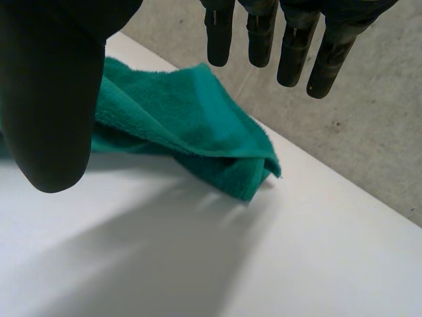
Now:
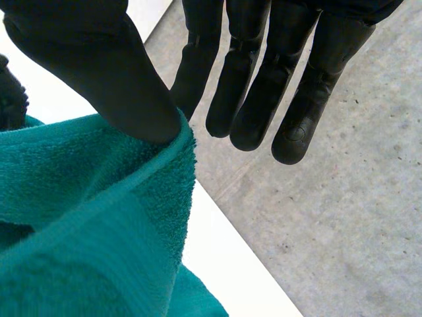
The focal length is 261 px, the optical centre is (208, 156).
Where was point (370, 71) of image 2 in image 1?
out of view
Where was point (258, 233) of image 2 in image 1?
[297, 121]
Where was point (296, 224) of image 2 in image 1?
[344, 90]
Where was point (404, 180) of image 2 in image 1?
out of view
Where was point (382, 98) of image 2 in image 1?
out of view
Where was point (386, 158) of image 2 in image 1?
out of view
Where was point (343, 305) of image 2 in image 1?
out of view
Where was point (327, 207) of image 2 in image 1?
[384, 52]
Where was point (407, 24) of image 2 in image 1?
out of view
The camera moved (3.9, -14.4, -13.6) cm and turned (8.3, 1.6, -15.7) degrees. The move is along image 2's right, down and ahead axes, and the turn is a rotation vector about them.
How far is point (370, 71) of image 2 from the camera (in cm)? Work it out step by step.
In image 1: out of view, so can't triangulate
Estimated depth: about 56.6 cm
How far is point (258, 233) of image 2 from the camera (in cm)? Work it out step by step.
In image 1: (297, 121)
Lens distortion: small
With the camera's turn undone = (297, 121) rotated by (-8.3, -1.6, 15.7) degrees = (290, 183)
Shift in y = 183 - 233 = -50 px
Pixels from centre = 183 - 156 = 27 px
Depth = (focal length * move down - pixels from centre * move ahead) / shift = (261 * (-14.4) - 27 * (-13.6)) / (-50) = (-3758.4 - (-367.2)) / (-50) = -3391.2 / (-50) = 67.8 cm
